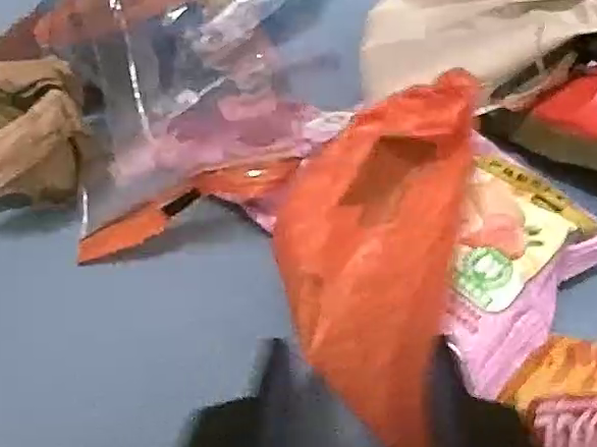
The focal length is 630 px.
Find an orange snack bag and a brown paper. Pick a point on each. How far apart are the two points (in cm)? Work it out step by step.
Orange snack bag: pixel (584, 401), depth ≈ 12.7 cm
Brown paper: pixel (509, 34), depth ≈ 19.1 cm
Gap across the image ≈ 9.6 cm
Depth gap = 19.1 − 12.7 = 6.4 cm
Distance = √(gap across the image² + depth gap²) = √(9.6² + 6.4²) = 11.5 cm
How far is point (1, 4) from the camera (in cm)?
26.4
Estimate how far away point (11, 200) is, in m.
0.178
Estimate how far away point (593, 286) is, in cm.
16.5
